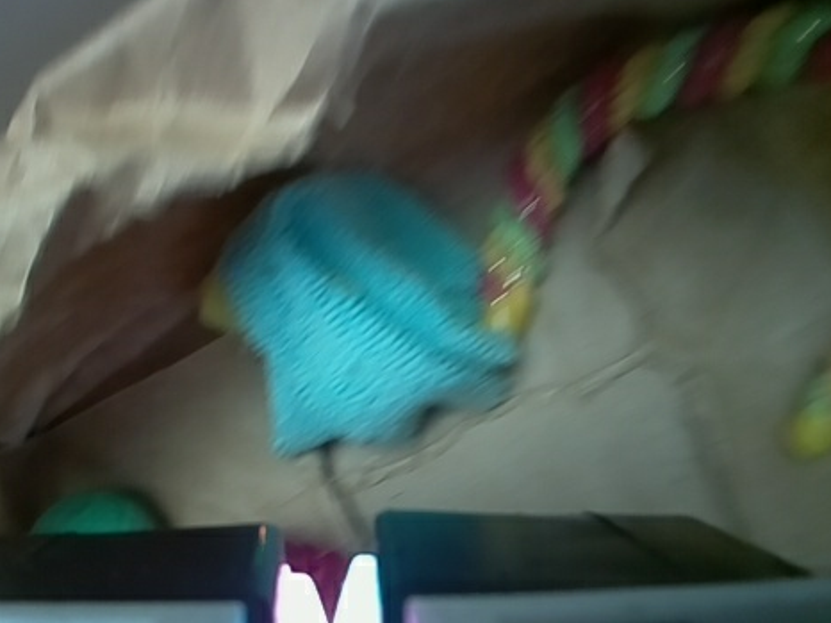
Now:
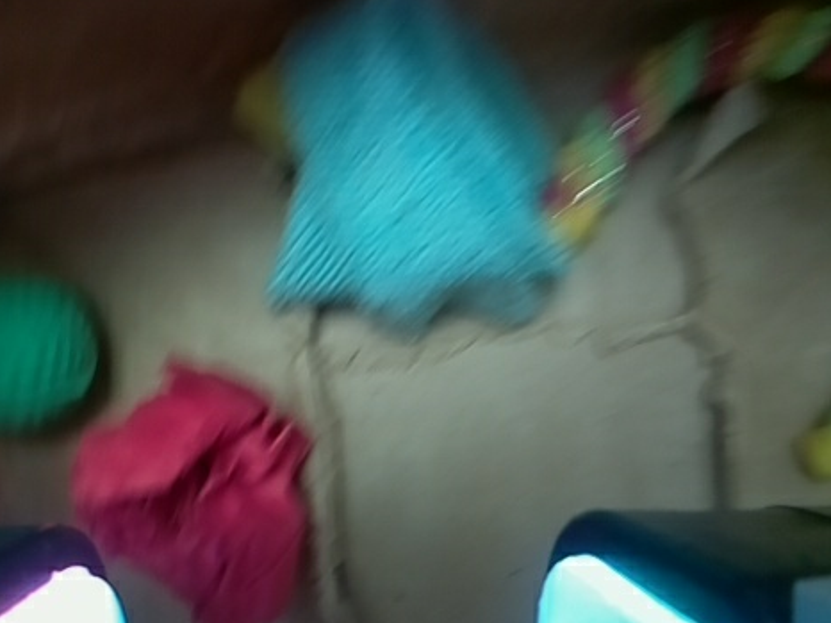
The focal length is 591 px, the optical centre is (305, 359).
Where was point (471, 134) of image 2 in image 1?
[386, 290]
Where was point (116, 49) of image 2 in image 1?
[97, 300]
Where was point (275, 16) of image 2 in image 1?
[209, 235]
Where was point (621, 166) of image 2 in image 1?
[537, 244]
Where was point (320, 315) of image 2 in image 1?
[326, 451]
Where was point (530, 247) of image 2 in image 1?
[470, 354]
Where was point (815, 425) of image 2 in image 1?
[798, 406]
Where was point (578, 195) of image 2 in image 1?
[506, 283]
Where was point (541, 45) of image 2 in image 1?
[436, 162]
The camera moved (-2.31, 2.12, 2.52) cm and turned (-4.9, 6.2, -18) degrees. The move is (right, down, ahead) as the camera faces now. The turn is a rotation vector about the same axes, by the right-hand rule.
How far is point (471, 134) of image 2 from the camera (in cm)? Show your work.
Same point in image 1: (386, 290)
Lens distortion: small
Without the rotation = (386, 290) rotated by (4.9, -6.2, 18) degrees = (348, 259)
Disparity in y = 259 - 134 = 125 px
Pixels from centre = 259 - 359 = -100 px
Depth = (focal length · move down - pixels from centre · move ahead) / disparity = (591 · 2.12 - (-100) · 2.52) / 125 = (1252.92 - (-252)) / 125 = 1504.92 / 125 = 12.0 cm
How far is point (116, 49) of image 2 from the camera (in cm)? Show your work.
Same point in image 1: (97, 300)
Lens distortion: too large to triangulate
Depth by eye ≈ 13.5 cm
